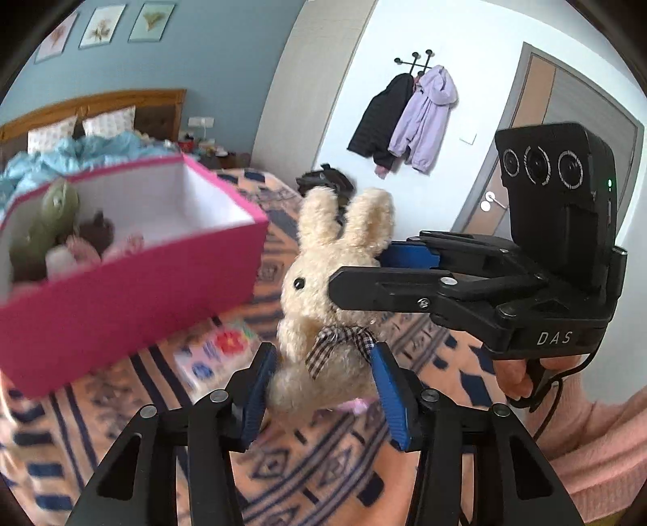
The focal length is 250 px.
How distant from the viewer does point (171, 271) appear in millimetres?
166

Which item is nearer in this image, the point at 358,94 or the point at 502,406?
the point at 502,406

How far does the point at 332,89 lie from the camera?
1.484 meters

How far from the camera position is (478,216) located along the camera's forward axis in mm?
1201

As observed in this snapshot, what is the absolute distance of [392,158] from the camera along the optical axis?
1361 mm

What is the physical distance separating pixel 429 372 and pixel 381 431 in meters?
0.115

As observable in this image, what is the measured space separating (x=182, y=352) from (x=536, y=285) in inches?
9.44

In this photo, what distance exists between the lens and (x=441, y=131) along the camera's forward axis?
1128 mm

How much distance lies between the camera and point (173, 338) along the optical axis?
0.207 metres

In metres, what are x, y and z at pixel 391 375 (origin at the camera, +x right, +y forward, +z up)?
(0.025, 0.088, -0.034)

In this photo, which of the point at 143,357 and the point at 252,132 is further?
the point at 252,132

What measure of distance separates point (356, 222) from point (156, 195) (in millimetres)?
356

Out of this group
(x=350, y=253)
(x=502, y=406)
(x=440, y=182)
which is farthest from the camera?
(x=440, y=182)

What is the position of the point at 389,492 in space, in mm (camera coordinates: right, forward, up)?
(54, 152, -175)

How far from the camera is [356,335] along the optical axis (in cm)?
11.4

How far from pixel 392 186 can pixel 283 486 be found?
1640 millimetres

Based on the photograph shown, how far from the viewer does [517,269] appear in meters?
0.112

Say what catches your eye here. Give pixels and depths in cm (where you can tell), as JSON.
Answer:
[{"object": "box", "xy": [121, 299], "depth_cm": 13.7}, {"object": "cream plush rabbit", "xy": [323, 283], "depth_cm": 11.2}, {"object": "door", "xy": [533, 121]}]
